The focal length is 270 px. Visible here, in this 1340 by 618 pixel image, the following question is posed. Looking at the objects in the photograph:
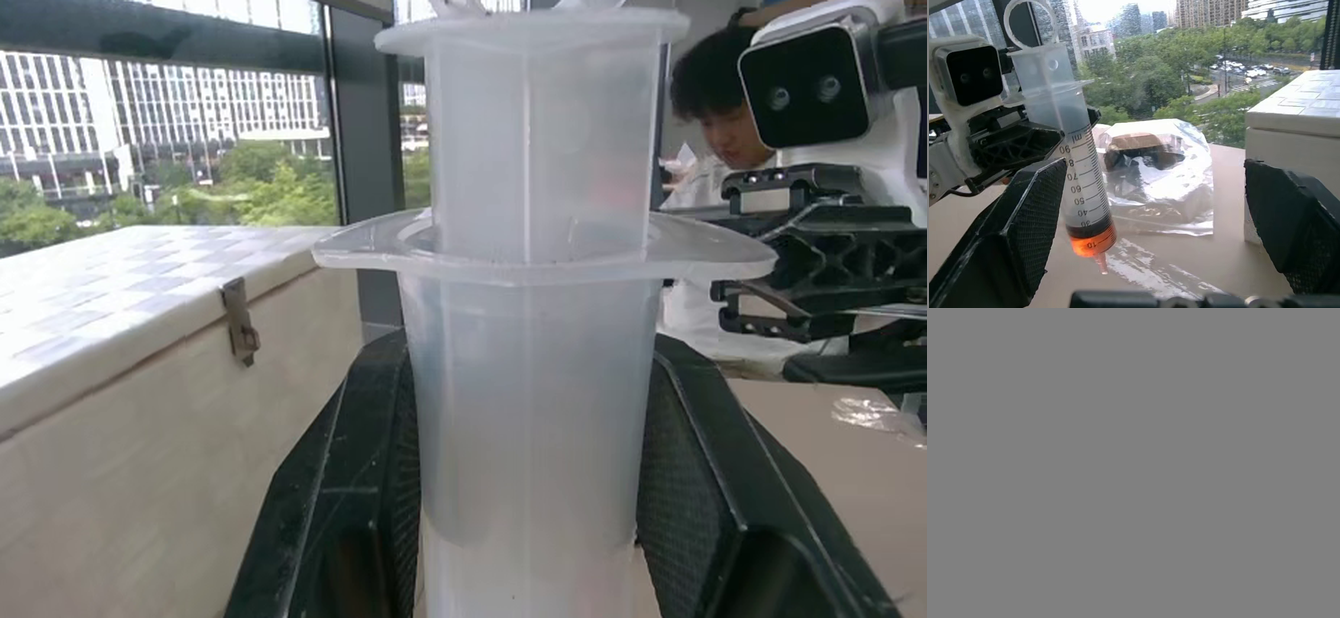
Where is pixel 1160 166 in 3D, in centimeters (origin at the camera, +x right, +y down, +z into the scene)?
(4.2, 2.1, 44.0)

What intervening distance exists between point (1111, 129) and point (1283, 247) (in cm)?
47.9

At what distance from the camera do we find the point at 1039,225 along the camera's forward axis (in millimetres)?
75

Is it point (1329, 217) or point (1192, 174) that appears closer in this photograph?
point (1329, 217)

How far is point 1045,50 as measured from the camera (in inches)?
6.21

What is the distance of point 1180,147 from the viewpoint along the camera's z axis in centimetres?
45.2

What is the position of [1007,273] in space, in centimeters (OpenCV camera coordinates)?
(-3.1, 2.9, 6.4)

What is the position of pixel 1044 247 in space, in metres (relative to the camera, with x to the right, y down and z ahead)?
(-0.027, 0.028, 0.078)

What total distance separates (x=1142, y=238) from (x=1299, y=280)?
292 millimetres

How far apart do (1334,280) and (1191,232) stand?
287 millimetres

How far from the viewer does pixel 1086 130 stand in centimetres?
17.9

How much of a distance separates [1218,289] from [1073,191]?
190mm

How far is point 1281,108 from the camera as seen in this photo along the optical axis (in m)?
0.263

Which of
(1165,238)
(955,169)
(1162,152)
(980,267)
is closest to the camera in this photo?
(980,267)

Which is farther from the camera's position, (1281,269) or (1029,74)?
(1029,74)

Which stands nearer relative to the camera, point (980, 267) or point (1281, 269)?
point (980, 267)

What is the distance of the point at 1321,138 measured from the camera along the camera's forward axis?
0.236 m

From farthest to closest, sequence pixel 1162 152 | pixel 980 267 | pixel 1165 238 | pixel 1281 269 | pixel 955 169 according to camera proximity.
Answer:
1. pixel 1162 152
2. pixel 1165 238
3. pixel 955 169
4. pixel 1281 269
5. pixel 980 267

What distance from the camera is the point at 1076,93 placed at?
170mm

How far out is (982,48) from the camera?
0.192 metres

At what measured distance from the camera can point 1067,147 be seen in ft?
0.568

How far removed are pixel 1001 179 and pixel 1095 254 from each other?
9.8 centimetres

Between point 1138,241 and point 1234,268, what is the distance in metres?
0.120
